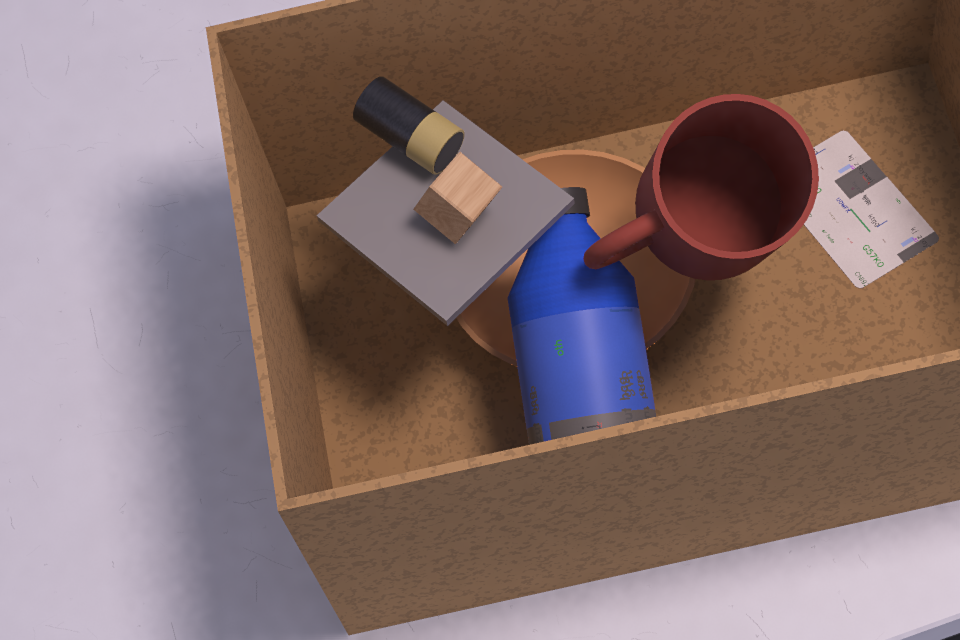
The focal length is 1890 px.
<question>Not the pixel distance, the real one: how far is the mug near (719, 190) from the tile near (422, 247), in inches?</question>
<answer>6.0 in</answer>
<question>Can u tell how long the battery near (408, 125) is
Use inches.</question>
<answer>2.1 in</answer>
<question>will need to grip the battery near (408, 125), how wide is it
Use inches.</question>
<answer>1.0 in</answer>
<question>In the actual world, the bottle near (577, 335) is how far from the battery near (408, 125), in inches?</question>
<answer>5.1 in</answer>
